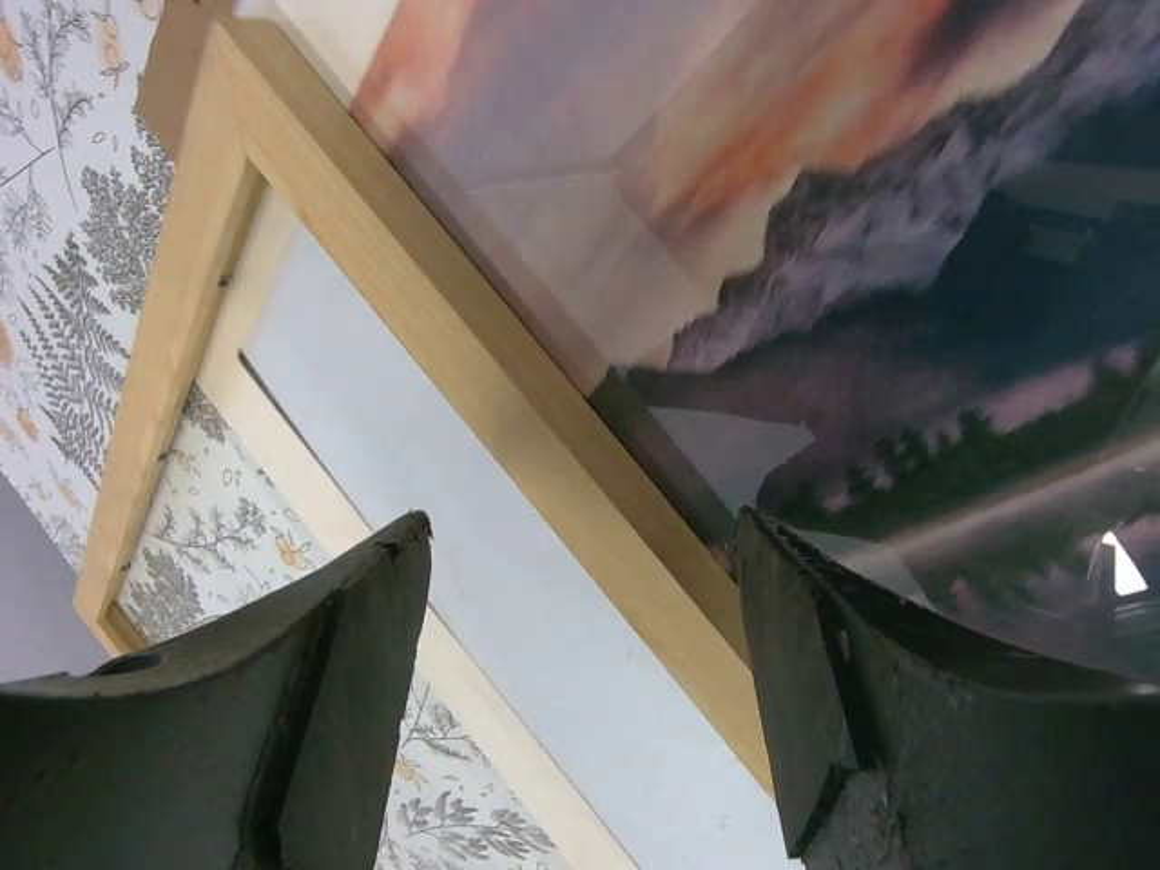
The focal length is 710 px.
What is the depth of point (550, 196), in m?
0.151
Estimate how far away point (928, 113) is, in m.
0.108
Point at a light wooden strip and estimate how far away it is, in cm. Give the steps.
Pixel: (312, 153)
Endpoints: (471, 427), (550, 363)
Span in pixels = √((550 - 471)² + (427 - 363)²) = 102 px
Actual span ≈ 2.5 cm
Distance = focal length × actual span / span in pixels = 710 × 2.5 / 102 = 17.4 cm
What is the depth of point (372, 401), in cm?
21.2
